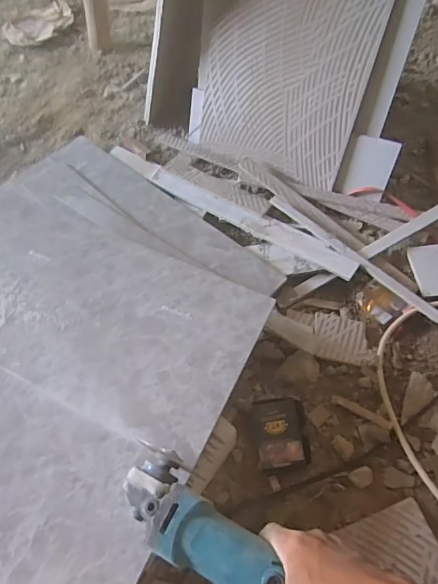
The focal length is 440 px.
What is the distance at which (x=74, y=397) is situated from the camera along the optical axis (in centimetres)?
56.7

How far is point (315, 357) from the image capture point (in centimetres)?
70.1

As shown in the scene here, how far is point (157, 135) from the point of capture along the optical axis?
1.009 m

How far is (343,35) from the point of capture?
29.13 inches

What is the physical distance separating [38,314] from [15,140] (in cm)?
60.8

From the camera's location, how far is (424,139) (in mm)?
977

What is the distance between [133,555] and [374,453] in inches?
14.10

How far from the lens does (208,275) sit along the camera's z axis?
0.657m

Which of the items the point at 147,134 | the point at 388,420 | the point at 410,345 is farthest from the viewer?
the point at 147,134

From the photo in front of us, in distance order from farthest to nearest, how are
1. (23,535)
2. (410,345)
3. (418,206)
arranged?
1. (418,206)
2. (410,345)
3. (23,535)

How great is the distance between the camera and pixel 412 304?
2.436ft

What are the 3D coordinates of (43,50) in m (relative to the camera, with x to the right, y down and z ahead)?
(-0.517, -0.709, 1.282)

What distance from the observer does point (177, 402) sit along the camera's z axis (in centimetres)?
55.8

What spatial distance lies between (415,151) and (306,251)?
15.72 inches

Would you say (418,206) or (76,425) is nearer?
(76,425)

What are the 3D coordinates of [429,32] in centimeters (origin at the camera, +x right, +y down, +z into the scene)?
(63.9, -78.9, 132.2)

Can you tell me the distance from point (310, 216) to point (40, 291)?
50.9 cm

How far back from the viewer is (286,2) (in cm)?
75.2

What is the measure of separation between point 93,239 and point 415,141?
0.747 meters

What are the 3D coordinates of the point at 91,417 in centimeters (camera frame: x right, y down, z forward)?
(-16.3, 16.0, 55.4)

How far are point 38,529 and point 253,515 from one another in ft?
0.861

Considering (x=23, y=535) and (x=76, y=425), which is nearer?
(x=23, y=535)
